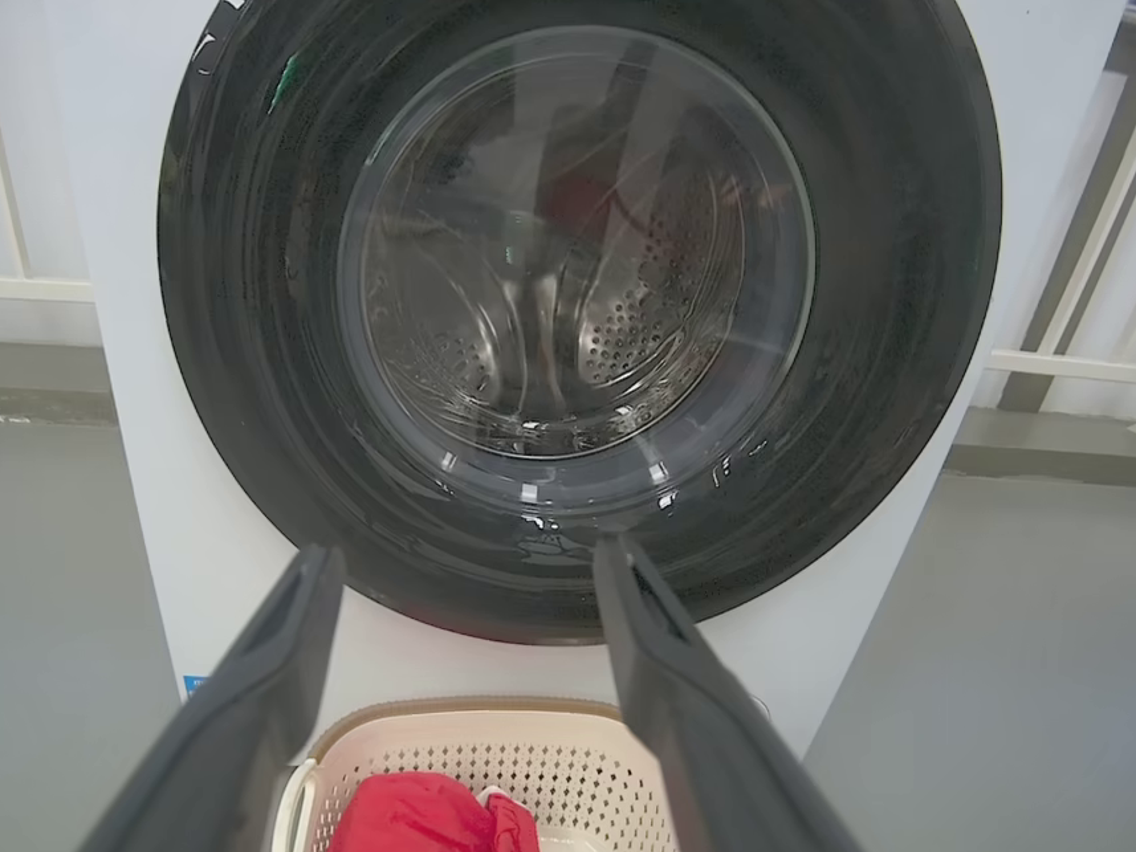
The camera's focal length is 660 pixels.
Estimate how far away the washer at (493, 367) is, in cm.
38.4
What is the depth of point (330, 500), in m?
0.41
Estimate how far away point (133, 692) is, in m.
0.64
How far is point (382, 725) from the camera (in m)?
0.50
